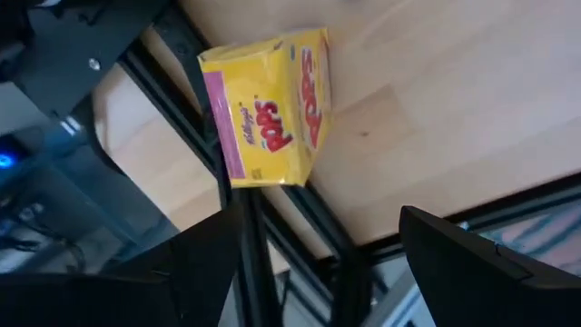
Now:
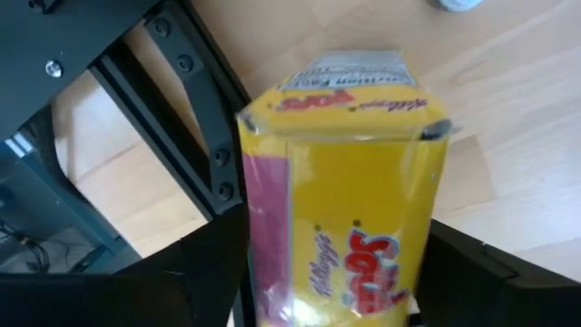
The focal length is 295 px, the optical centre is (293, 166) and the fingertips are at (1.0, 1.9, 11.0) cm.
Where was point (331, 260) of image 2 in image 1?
[250, 121]
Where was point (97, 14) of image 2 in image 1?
[122, 23]
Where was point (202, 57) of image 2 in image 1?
[193, 44]
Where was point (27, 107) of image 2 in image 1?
[76, 95]
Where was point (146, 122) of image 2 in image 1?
[159, 97]
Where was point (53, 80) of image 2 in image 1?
[93, 71]
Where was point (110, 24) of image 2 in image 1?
[130, 28]
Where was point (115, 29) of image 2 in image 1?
[134, 31]
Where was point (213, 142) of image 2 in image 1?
[203, 102]
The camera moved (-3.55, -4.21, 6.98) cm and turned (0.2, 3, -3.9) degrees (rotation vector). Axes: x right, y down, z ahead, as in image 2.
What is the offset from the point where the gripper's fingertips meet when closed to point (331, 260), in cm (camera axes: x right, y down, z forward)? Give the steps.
Same point in image 1: (250, 121)
Lens distortion: small
Without the rotation = (250, 121) rotated by (-0.2, -3, 3.9) degrees = (237, 118)
Disparity in y = 118 − 260 = -142 px
Pixels from centre = 118 − 166 = -48 px
Depth = (focal length × move down − pixels from centre × move ahead) ÷ disparity = (295 × (-4.21) − (-48) × 6.98) ÷ (-142) = (-1241.95 − (-335.04)) ÷ (-142) = -906.91 ÷ (-142) = 6.4 cm
Right of the camera = (x − centre x) × depth ÷ focal length = (331 − 293) × 6.4 ÷ 295 = 0.8 cm
Down from the camera = (y − centre y) × depth ÷ focal length = (260 − 166) × 6.4 ÷ 295 = 2.0 cm
From the fingertips = (right, down, depth) − fingertips = (0.8, 2.0, 6.4) − (1.0, 1.9, 11.0) = (-0.2, 0.1, -4.6) cm
Between the fingers? maybe
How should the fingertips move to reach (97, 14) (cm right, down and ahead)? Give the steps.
Same point in image 1: (122, 23)
Lens distortion: small, but there's too little parallax to triangulate reliably
Depth by eye ≈ 15.6 cm
Right of the camera = (x − centre x) × depth ÷ focal length = (97 − 293) × 15.6 ÷ 295 = -10.4 cm
Down from the camera = (y − centre y) × depth ÷ focal length = (14 − 166) × 15.6 ÷ 295 = -8.0 cm
From the fingertips = (right, down, depth) − fingertips = (-10.4, -8.0, 15.6) − (1.0, 1.9, 11.0) = (-11.4, -9.9, 4.6) cm
Between the fingers? no
